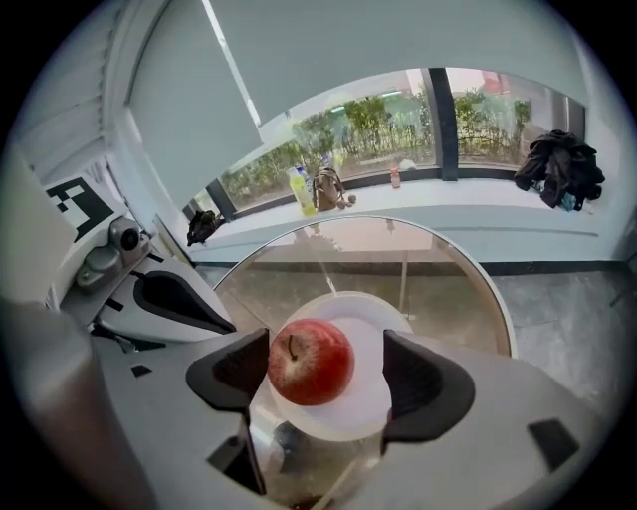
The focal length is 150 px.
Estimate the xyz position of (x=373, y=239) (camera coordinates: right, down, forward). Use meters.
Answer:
(0.133, -0.041, 0.357)

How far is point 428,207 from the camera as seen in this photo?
1.550 feet

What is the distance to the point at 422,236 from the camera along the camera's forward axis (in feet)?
0.931

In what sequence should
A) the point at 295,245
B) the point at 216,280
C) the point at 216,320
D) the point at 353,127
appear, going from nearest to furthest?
the point at 216,320, the point at 295,245, the point at 353,127, the point at 216,280

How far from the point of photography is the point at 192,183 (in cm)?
113.6

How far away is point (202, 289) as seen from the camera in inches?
4.97

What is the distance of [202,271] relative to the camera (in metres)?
1.878

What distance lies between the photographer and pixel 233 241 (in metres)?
1.130

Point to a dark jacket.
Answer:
(557, 169)

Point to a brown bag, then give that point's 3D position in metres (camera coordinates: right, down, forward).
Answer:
(325, 187), at (0.029, -0.311, 0.648)

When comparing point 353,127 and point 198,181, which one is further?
point 198,181

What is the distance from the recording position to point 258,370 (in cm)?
7.2

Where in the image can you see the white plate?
[366,403]

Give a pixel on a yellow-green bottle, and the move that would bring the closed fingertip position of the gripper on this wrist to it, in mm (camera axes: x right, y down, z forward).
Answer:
(301, 189), offset (-80, -363, 558)

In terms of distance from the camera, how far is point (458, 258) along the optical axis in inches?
8.28

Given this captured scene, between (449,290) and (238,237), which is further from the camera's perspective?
(238,237)

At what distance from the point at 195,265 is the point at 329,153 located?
2625 millimetres

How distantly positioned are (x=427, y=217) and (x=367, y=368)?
0.577 meters

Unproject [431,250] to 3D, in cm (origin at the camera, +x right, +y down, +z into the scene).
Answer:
(21.9, -1.1, 25.5)

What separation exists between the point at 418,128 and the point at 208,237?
189.5cm

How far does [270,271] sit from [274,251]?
74mm
